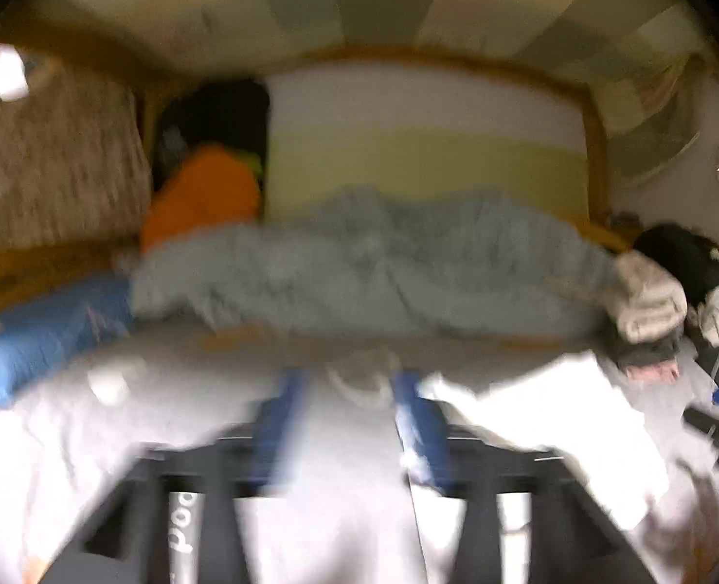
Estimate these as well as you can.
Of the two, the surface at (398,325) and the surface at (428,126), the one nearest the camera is the surface at (398,325).
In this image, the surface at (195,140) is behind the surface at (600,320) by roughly 0.412 m.
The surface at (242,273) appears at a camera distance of 0.669 m.
